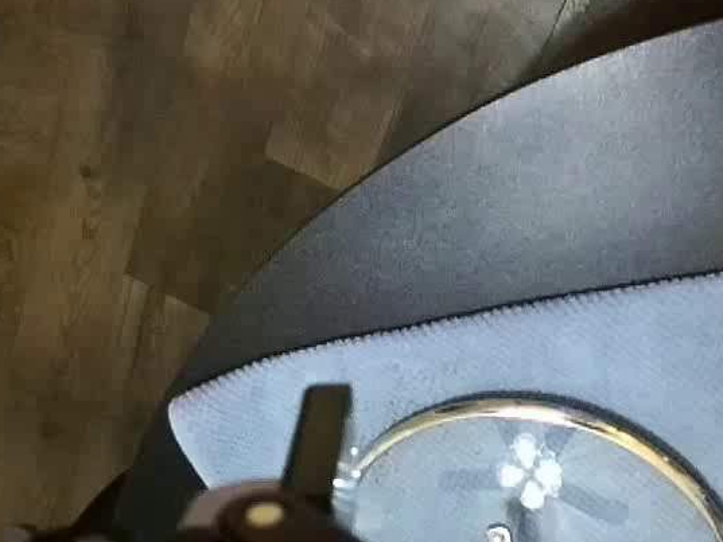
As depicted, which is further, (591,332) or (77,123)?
(77,123)

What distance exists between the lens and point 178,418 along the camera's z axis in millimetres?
611

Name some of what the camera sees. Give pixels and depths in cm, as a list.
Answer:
- lid (566, 526): 55.2 cm

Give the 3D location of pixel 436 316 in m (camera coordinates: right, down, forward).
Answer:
(0.042, 0.025, 0.542)

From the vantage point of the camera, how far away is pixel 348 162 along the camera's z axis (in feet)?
4.389

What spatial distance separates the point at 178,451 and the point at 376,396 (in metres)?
0.146

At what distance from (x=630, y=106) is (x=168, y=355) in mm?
1180

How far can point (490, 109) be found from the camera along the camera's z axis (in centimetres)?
49.8

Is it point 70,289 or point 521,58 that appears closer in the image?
point 521,58

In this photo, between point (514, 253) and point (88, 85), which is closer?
point (514, 253)

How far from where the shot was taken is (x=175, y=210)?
4.780 feet

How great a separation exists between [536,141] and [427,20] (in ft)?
2.550

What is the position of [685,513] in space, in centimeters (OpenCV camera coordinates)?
(17.7, 13.3, 52.2)

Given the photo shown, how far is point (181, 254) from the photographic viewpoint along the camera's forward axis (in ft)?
4.859

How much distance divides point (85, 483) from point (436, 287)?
4.311 feet

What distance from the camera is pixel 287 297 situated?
570 mm

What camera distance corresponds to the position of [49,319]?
1.604 metres

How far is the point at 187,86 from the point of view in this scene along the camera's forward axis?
54.36 inches
